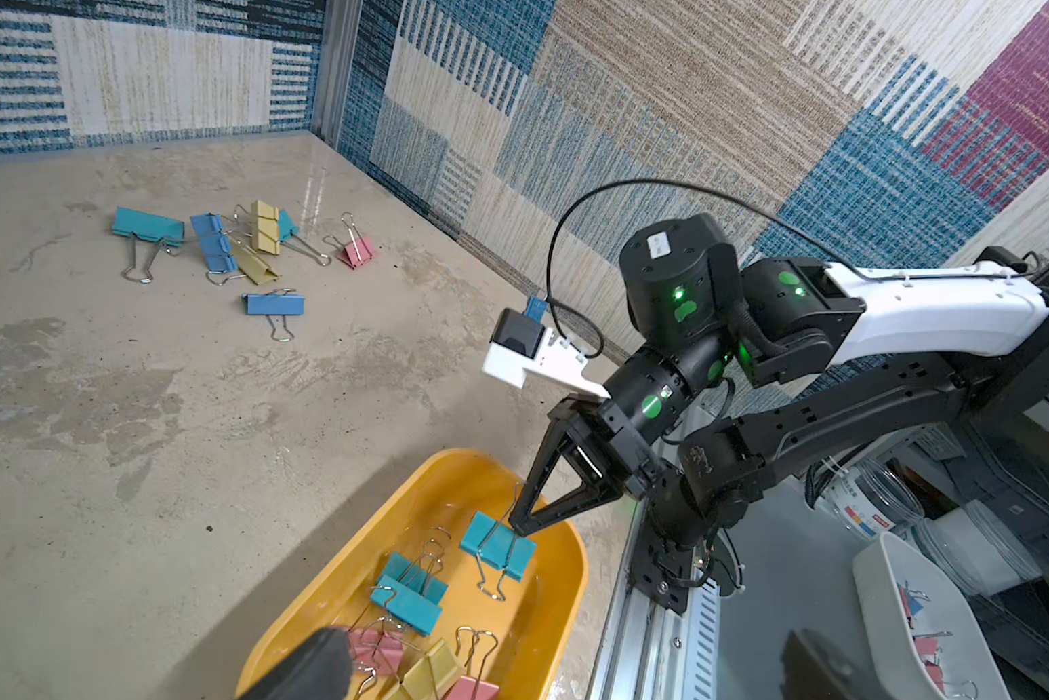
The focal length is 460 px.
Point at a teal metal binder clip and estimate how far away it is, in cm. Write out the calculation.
Position in the image: (490, 542)
Opposite edges: (462, 540), (523, 576)
Span in pixels = √((523 - 462)² + (576 - 540)²) = 71 px
Real span ≈ 5.0 cm
Depth = focal length · real span / span in pixels = 460 · 5.0 / 71 = 32.4 cm
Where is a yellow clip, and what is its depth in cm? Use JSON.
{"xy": [268, 214], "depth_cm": 50.9}
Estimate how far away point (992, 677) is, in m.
0.538
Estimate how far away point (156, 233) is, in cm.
44.9
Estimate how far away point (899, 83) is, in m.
0.518
